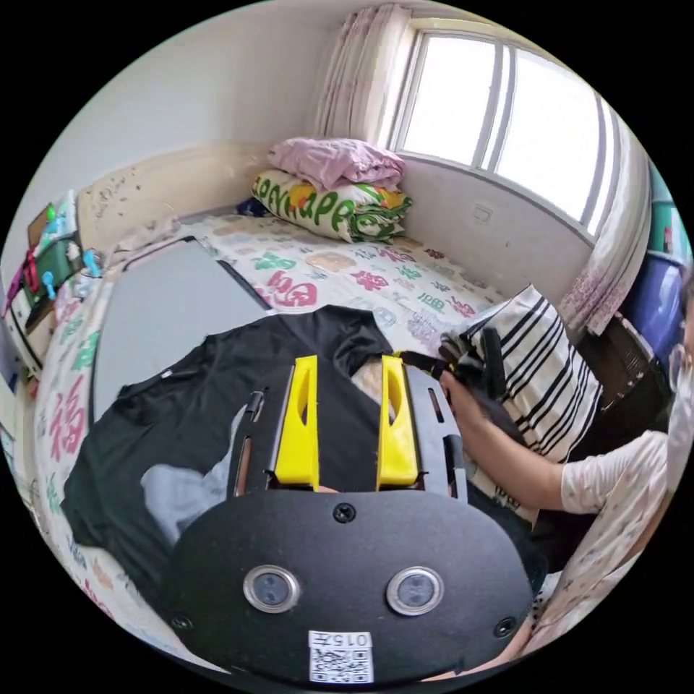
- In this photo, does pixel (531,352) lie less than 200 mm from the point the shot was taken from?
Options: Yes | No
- No
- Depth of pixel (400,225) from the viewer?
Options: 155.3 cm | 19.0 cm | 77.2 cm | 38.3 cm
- 155.3 cm
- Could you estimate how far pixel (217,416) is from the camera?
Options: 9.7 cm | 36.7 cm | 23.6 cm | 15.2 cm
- 36.7 cm
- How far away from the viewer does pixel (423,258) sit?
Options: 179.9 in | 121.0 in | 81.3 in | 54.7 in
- 54.7 in
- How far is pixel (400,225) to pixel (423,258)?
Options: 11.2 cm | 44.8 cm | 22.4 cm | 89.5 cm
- 44.8 cm
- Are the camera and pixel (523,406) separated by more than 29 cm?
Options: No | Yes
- Yes
